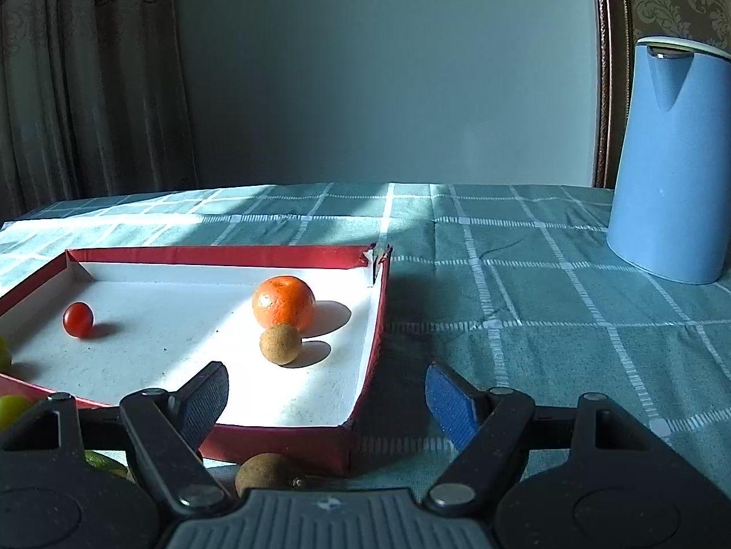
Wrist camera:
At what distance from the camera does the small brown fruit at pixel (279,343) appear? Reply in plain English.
The small brown fruit at pixel (279,343) sits about 10.1 inches away.
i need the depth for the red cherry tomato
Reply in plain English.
Roughly 11.5 inches.
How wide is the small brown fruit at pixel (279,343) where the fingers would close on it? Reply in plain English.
The small brown fruit at pixel (279,343): about 1.0 inches.
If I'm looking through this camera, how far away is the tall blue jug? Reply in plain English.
Maybe 11.8 inches.
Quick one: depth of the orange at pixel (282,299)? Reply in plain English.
About 11.1 inches from the camera.
